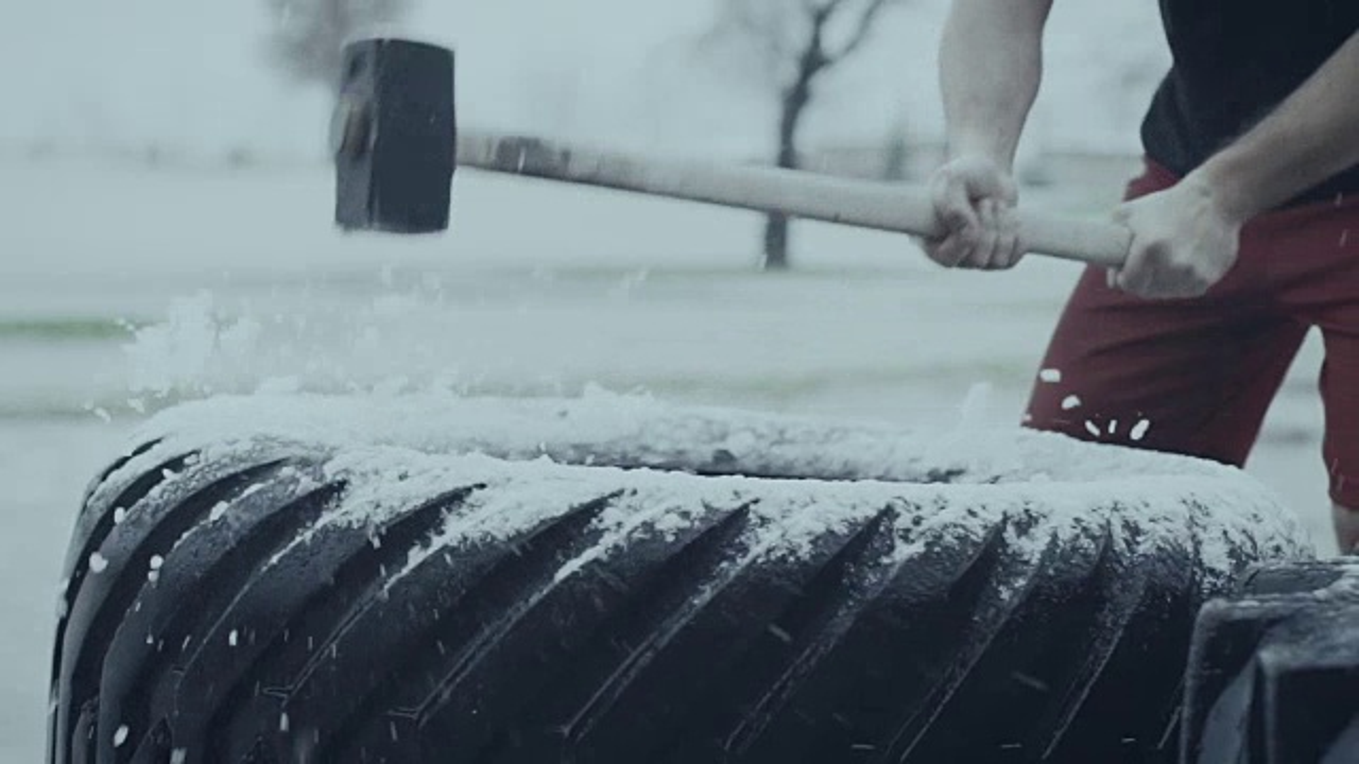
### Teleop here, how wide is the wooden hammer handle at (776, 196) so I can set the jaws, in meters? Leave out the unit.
0.040

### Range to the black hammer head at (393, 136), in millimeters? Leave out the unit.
2805

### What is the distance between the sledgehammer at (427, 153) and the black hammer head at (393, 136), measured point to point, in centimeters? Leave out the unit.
4.0

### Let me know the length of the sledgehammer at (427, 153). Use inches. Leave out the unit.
30.5

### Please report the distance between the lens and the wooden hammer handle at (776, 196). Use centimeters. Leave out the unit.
305.7

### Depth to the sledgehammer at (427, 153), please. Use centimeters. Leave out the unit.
282.6

